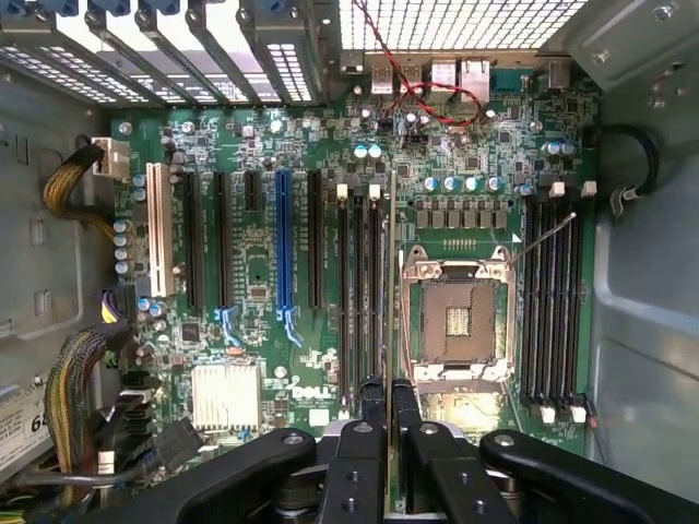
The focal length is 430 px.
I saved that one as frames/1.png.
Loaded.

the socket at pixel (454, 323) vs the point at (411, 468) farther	The socket at pixel (454, 323)
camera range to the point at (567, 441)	296 mm
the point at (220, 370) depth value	287 mm
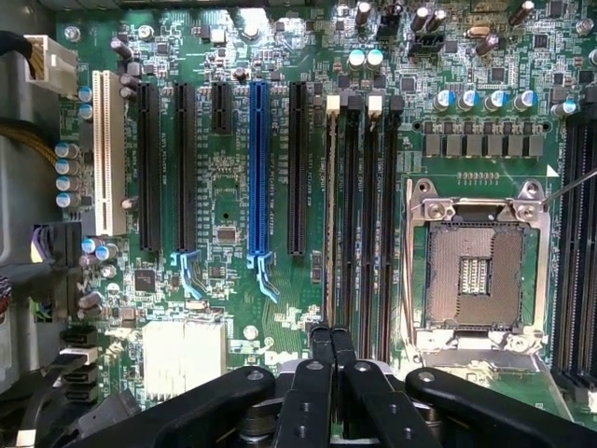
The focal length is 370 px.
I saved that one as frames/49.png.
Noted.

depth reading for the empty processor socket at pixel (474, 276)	196 mm
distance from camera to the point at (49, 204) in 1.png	224 mm
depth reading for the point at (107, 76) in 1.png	227 mm
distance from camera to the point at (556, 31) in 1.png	219 mm
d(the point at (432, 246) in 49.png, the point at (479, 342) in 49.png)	57 mm
